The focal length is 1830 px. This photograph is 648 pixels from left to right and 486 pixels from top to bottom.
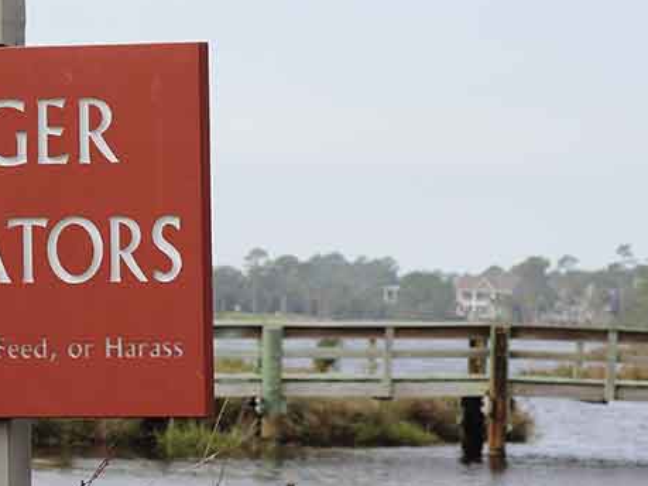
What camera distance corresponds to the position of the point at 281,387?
25087 millimetres

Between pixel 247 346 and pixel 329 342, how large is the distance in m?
12.7

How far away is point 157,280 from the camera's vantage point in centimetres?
401

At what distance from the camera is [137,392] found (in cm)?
400

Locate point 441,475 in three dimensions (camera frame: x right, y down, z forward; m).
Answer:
(1.51, 2.99, 23.54)

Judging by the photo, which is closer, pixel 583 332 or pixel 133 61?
pixel 133 61

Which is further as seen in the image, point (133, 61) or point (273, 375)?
point (273, 375)

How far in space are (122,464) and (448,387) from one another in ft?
15.8

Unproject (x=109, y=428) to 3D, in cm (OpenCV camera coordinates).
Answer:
(-278, 241, 2392)

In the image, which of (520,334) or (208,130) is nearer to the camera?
(208,130)

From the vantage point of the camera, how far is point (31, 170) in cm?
405

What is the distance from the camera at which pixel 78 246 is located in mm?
4042

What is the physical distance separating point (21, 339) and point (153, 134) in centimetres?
54

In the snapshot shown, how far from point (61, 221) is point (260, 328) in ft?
67.9

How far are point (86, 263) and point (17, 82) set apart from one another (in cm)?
43

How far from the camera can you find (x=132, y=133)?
13.2 ft

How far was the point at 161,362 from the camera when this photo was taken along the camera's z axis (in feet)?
13.1

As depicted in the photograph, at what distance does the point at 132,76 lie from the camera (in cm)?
403

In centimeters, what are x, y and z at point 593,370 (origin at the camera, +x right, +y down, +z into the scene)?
(828, 393, 5601)

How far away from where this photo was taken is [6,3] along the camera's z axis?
4.10 m

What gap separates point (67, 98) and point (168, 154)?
0.86 feet
